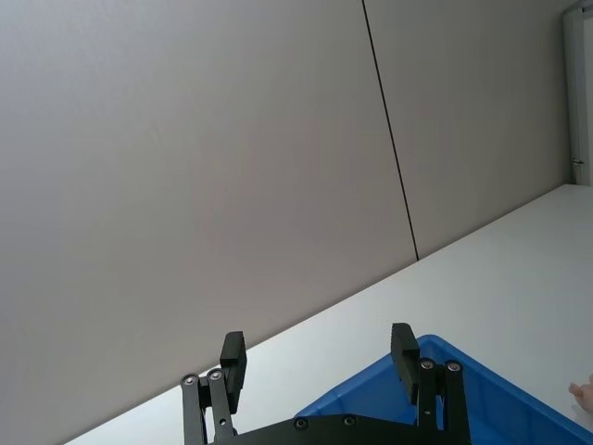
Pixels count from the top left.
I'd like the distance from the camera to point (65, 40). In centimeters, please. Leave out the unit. 42.5
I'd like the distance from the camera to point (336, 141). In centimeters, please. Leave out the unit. 58.3
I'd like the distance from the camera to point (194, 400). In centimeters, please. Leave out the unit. 15.3
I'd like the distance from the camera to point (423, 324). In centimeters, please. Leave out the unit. 51.6
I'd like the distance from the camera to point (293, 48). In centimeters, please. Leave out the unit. 53.1
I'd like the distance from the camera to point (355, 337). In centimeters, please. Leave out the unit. 53.1
